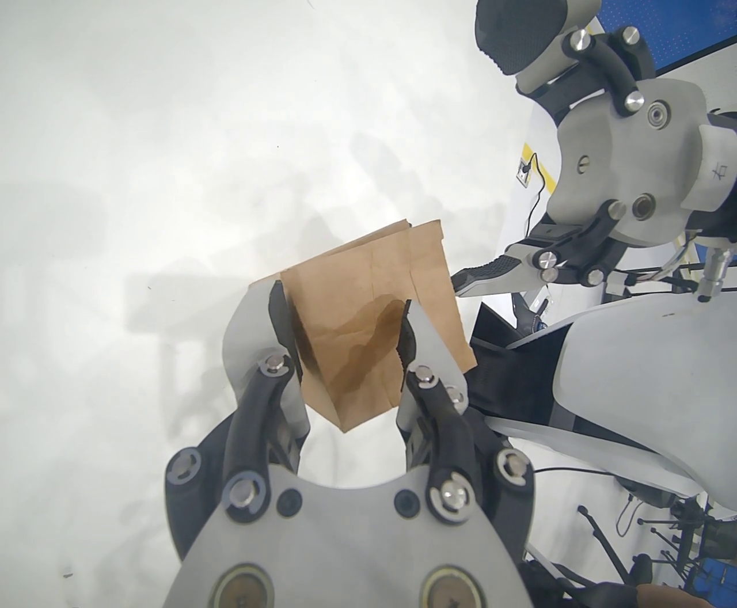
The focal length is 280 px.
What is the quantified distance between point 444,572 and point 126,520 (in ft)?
0.630

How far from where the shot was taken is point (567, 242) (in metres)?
0.121

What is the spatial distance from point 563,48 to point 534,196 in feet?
5.283

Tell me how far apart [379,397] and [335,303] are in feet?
0.169

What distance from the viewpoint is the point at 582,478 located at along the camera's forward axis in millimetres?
1779

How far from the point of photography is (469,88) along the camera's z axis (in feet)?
1.015

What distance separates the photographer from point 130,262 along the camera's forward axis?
0.491ft

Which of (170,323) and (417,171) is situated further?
(417,171)

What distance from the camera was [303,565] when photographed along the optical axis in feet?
0.151

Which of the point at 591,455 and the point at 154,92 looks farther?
the point at 591,455

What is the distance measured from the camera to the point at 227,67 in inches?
6.91

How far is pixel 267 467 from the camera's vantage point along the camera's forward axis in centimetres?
6.1

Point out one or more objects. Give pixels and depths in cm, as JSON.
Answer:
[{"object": "flat brown carton", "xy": [368, 311], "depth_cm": 12.6}]

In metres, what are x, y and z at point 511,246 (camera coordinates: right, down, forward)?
(0.088, -0.034, 0.150)

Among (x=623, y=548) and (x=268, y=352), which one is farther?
(x=623, y=548)

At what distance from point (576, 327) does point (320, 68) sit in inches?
17.54

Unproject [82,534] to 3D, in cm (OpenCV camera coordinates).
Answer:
(-14.9, 12.4, 13.3)

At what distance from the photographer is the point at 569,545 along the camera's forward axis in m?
1.749
